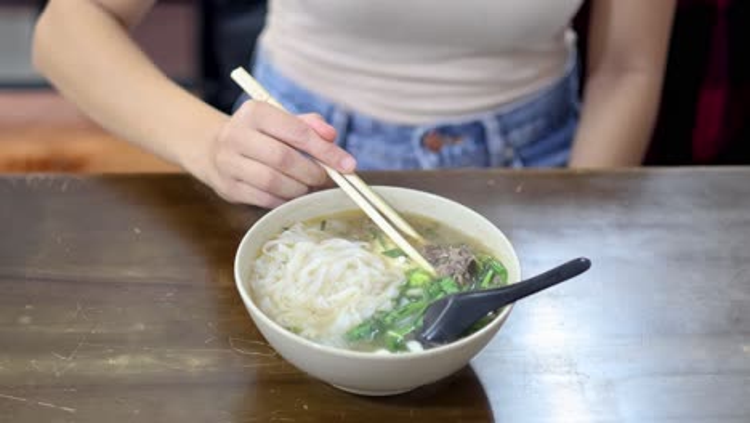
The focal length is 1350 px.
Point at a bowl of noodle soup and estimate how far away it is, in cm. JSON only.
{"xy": [359, 289], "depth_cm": 87.5}
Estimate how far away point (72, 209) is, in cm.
105.8
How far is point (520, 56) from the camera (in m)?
1.31
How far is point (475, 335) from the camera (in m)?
0.82
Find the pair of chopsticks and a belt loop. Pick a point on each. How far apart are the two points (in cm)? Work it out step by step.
Pair of chopsticks: pixel (351, 185), depth ≈ 97.3 cm
Belt loop: pixel (494, 141), depth ≈ 132.0 cm
Gap across the image ≈ 14.2 cm
Depth gap = 132.0 - 97.3 = 34.7 cm
Straight-line distance = √(gap across the image² + depth gap²) = √(14.2² + 34.7²) = 37.5 cm
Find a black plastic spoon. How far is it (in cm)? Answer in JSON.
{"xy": [486, 302], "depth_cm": 84.0}
